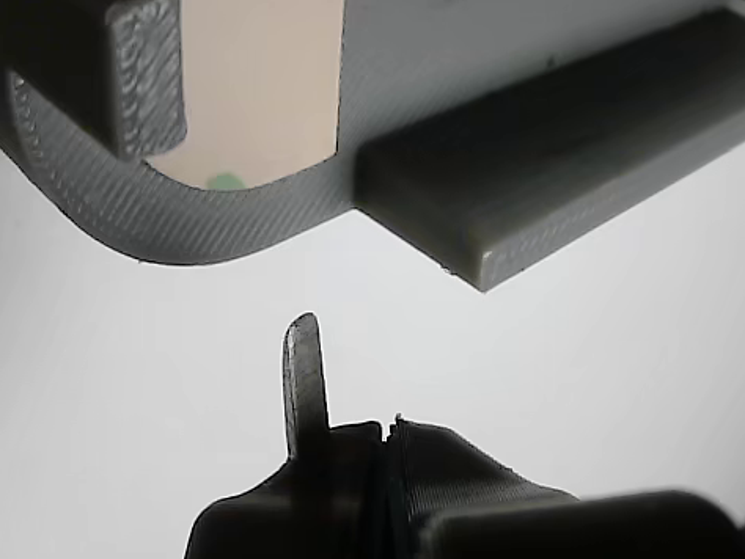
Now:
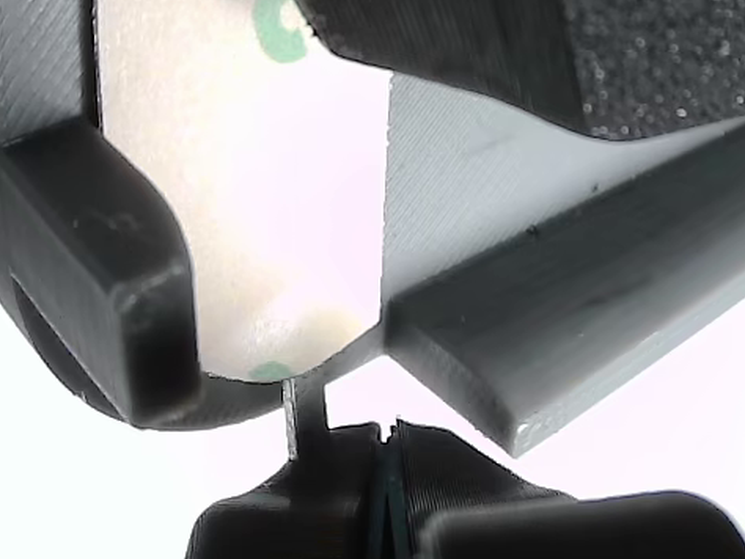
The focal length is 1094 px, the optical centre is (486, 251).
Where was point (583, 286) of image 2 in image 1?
[541, 139]
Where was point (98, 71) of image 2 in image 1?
out of view
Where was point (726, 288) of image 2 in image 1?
[681, 149]
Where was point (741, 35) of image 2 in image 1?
out of view
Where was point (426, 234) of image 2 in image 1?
[390, 82]
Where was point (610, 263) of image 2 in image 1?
[567, 121]
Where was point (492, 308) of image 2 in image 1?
[455, 154]
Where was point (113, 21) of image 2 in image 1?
out of view
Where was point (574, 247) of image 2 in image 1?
[531, 108]
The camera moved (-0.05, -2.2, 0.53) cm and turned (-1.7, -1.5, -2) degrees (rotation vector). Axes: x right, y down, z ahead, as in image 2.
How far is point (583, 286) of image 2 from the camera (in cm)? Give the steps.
In image 1: (541, 139)
Lens distortion: small
Corrected for the turn = (541, 139) rotated by (1.7, 1.5, 2) degrees = (574, 108)
Disparity in y = 108 − 286 = -178 px
Pixels from centre = 108 − 251 = -143 px
Depth = (focal length × move down − pixels from centre × move ahead) / disparity = (1094 × (-2.2) − (-143) × 0.53) / (-178) = (-2406.8 − (-75.79)) / (-178) = -2331.01 / (-178) = 13.1 cm
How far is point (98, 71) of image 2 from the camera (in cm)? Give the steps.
In image 1: out of view, so can't triangulate
Depth ≈ 7.7 cm
